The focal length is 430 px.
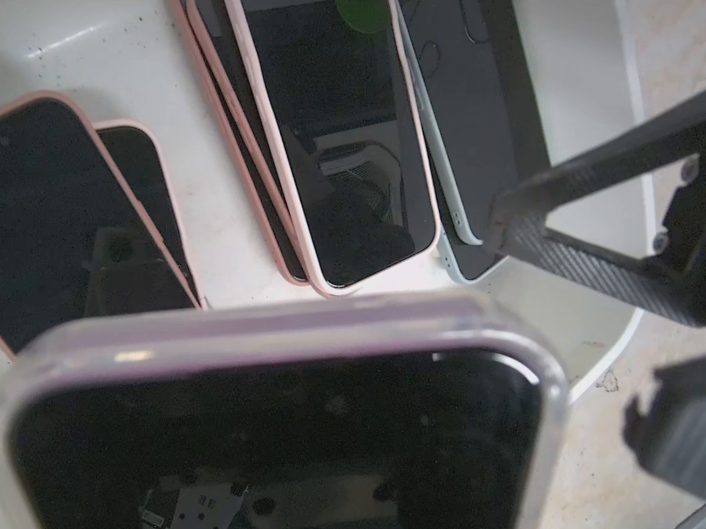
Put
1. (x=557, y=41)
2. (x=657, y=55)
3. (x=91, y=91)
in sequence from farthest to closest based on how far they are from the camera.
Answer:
(x=657, y=55) > (x=557, y=41) > (x=91, y=91)

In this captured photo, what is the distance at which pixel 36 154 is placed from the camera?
0.154 metres

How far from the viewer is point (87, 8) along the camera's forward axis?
0.605 feet

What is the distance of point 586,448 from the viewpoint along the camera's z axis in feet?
1.237

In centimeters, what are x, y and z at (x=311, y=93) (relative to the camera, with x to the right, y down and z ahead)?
(-2.0, -6.9, 20.0)

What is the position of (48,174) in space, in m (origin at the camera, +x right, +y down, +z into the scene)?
(-0.117, -0.032, 0.155)

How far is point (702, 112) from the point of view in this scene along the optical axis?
117mm

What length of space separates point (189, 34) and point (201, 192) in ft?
0.207

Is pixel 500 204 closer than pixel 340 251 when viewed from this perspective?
Yes

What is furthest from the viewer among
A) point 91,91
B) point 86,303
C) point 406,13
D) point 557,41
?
point 557,41

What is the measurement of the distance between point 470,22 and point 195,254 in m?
0.181

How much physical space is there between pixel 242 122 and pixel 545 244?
134 mm

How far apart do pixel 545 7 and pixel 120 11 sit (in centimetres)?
21.5

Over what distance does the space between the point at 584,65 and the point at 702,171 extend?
0.159m

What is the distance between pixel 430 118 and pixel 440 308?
200mm

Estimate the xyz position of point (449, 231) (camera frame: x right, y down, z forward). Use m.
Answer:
(0.053, -0.015, 0.262)

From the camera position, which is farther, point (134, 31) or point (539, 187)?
point (134, 31)

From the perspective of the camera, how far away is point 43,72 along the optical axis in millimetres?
180

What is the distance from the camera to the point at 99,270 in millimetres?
163

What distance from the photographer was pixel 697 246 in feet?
0.423

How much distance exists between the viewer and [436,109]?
9.63 inches

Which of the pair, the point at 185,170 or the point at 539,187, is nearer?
the point at 539,187

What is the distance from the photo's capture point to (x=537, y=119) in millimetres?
281
